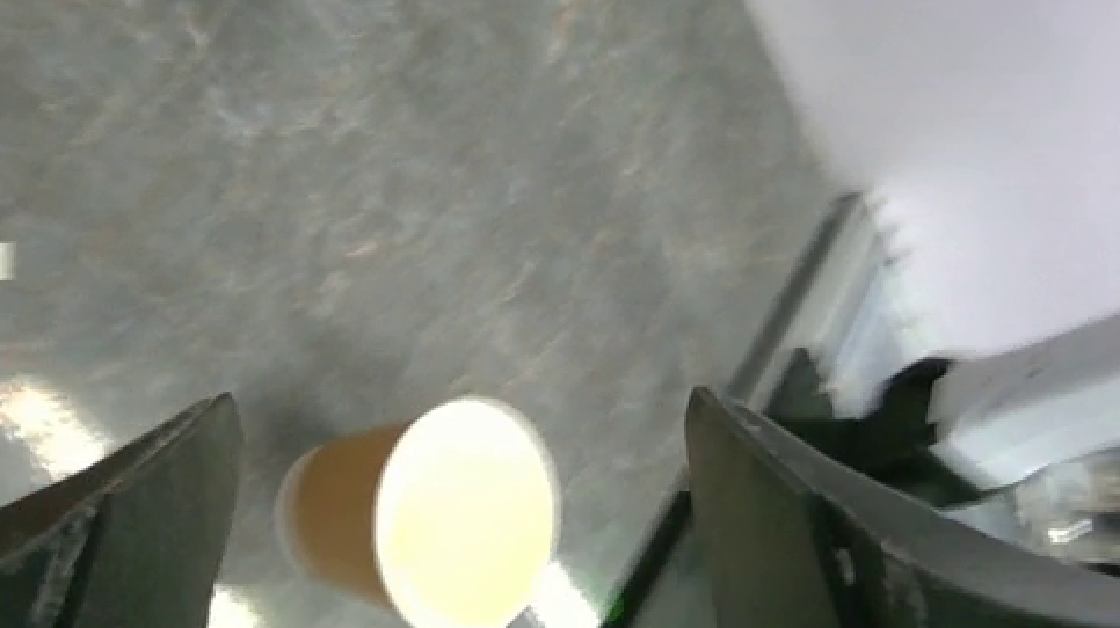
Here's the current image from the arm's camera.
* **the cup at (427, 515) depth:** 335 millimetres
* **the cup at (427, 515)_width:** 105 millimetres
